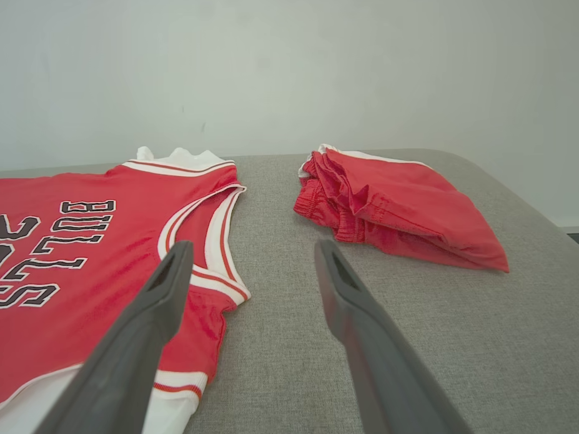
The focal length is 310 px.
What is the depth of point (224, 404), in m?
0.18
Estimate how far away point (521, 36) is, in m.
0.51
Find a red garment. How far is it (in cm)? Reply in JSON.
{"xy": [386, 202], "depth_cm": 22.7}
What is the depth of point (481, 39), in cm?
50.8
